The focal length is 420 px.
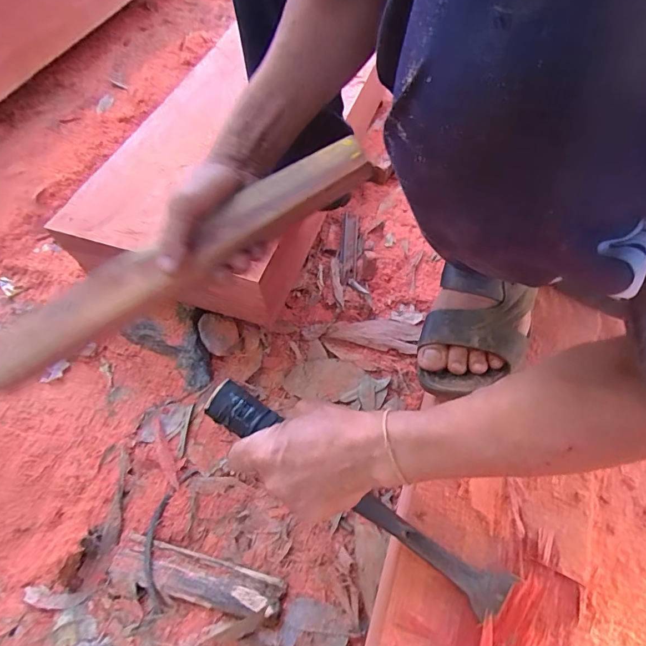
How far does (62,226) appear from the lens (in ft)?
2.086

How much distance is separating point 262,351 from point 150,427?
0.204 meters

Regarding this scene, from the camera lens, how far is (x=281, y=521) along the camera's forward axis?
0.602 metres

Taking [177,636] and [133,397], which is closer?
[177,636]

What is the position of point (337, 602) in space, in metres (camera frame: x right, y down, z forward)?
(0.019, 0.351, 0.538)

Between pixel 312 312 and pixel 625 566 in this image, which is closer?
pixel 625 566

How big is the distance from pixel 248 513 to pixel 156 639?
168 mm

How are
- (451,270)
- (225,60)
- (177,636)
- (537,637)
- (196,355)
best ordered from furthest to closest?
(225,60) → (196,355) → (177,636) → (451,270) → (537,637)

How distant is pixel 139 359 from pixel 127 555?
0.281 meters

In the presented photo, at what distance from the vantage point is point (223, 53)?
83.7 centimetres

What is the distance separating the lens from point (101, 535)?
1.897 feet

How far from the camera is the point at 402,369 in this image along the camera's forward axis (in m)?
0.698

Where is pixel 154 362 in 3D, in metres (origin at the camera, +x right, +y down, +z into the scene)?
(-0.273, 0.063, 0.698)

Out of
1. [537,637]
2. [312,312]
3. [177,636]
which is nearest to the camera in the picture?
[537,637]

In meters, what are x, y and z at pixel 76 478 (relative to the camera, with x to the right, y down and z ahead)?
(-0.346, 0.218, 0.615)

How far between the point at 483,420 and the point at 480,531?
147 millimetres

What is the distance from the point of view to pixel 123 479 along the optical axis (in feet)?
2.028

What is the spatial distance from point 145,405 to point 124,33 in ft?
3.139

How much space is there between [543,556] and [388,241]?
0.574 metres

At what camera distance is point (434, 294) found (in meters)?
0.759

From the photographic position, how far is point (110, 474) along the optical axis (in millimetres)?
621

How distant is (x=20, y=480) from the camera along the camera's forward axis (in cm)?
61.2

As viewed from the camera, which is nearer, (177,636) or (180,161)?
(177,636)
